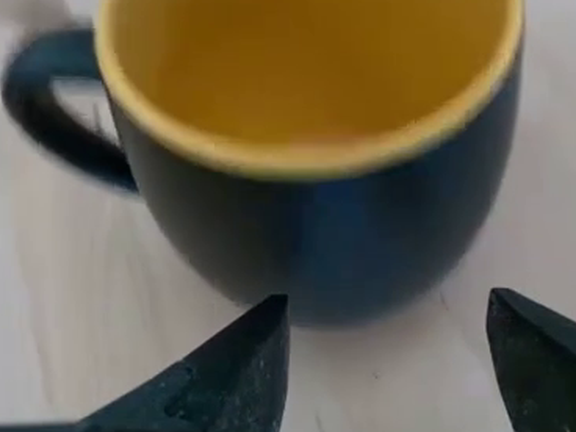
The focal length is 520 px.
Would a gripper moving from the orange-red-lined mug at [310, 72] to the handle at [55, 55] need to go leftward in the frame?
yes

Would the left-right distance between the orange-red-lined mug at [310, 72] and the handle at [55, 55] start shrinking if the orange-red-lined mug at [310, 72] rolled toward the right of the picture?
no

